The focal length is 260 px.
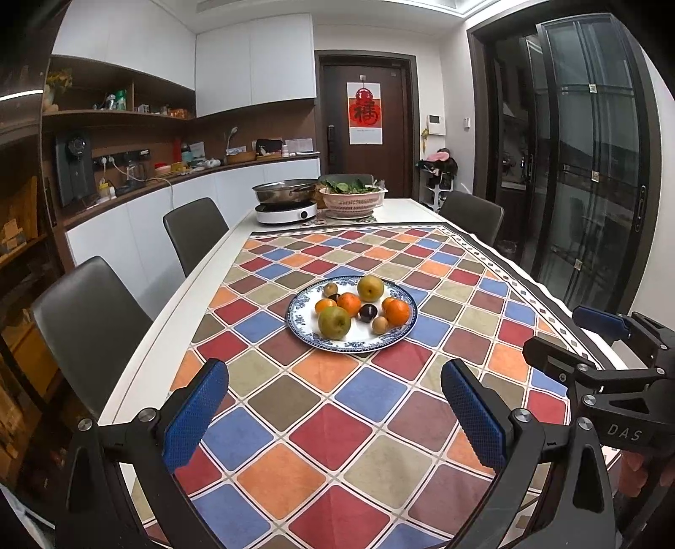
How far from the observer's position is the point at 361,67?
1.863m

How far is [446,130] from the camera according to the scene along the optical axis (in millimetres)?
2022

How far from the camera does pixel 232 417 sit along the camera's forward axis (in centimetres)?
26.7

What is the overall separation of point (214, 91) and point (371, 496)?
2.429 m

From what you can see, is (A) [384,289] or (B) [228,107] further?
(B) [228,107]

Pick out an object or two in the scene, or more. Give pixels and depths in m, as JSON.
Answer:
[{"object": "dark plum", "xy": [368, 313], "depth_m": 0.407}, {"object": "steel pan", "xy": [286, 202], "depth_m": 0.916}, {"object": "blue-rimmed white plate", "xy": [352, 347], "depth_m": 0.354}]

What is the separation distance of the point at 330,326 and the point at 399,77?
274.8 centimetres

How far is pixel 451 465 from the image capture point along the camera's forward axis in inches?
7.85

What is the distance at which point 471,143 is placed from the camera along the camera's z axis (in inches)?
66.70

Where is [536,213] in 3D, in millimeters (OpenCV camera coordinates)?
(1327, -484, 1272)

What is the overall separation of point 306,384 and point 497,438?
0.281m

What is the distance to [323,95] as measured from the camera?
6.571ft

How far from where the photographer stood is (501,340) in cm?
35.2

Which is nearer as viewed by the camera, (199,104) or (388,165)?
(199,104)

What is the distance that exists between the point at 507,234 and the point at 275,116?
233.9 centimetres

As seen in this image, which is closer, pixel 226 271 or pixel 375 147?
pixel 226 271

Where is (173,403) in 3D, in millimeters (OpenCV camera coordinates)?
(-57, 41, 73)

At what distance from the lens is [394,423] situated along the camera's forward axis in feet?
0.839
